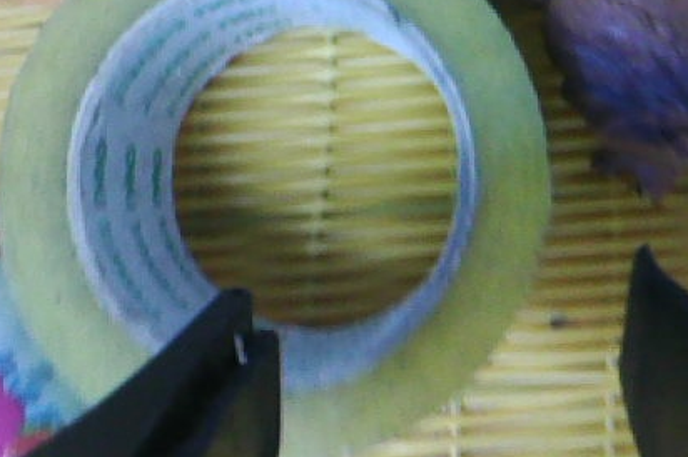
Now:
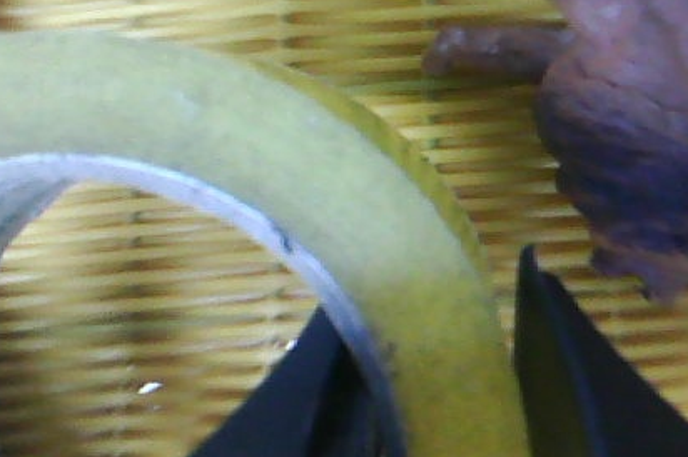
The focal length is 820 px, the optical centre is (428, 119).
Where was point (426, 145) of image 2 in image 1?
hidden
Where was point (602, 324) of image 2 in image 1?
[604, 220]
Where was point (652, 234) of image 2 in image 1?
[640, 126]
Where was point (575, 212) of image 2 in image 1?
[575, 123]
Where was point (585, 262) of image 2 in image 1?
[585, 167]
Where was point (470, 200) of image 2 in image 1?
hidden
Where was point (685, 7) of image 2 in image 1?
out of view
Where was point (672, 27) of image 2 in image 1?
out of view
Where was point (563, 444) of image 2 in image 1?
on the gripper
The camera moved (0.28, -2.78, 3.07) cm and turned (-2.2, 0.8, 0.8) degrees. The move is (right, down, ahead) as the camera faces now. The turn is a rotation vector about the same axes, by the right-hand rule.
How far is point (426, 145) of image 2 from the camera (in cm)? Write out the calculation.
Same point in image 1: hidden, so can't triangulate
Estimated depth ~ 18.3 cm
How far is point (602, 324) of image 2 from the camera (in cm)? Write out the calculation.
Same point in image 1: (604, 220)
Lens distortion: small
Without the rotation = (604, 220) rotated by (2.2, -0.8, -0.8) degrees = (593, 186)
Disparity in y = 186 - 324 = -138 px
Pixels from centre = 186 - 119 = 67 px
Depth = (focal length * move down - pixels from centre * move ahead) / disparity = (820 * (-2.78) - 67 * 3.07) / (-138) = (-2279.6 - 205.69) / (-138) = -2485.29 / (-138) = 18.0 cm
